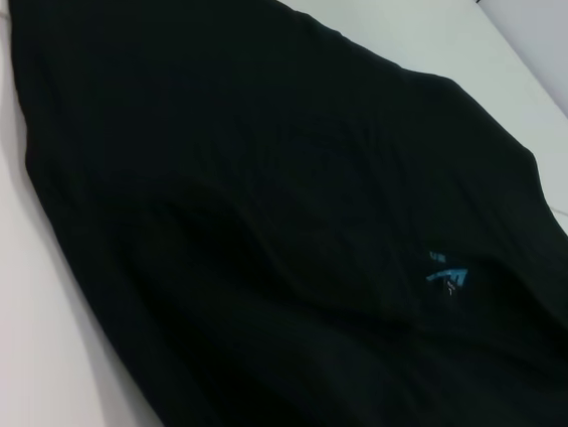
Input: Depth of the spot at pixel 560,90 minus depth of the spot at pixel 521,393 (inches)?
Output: 25.9 in
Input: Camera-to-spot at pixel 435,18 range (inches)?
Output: 33.5 in
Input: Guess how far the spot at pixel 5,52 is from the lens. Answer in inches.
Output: 10.8 in
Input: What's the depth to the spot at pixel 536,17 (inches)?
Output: 41.6 in
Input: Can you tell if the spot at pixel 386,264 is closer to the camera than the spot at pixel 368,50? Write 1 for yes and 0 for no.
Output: 1
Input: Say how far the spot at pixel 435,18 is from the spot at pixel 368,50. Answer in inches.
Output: 12.6 in
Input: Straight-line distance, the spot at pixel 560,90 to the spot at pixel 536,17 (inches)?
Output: 5.6 in
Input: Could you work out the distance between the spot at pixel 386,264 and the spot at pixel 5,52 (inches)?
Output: 8.6 in
